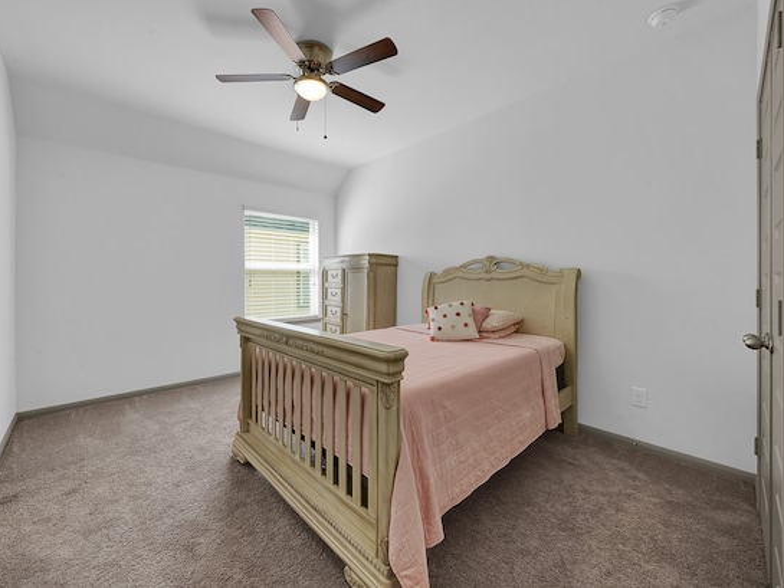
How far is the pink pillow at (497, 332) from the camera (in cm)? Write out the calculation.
Opposite edges: (479, 336), (519, 327)
True span ≈ 30.2 cm
Span in pixels = √((519 − 479)² + (336 − 327)²) = 41 px
Focal length ≈ 370 px
Depth = focal length × true span / span in pixels = 370 × 30.2 / 41 = 272.5 cm
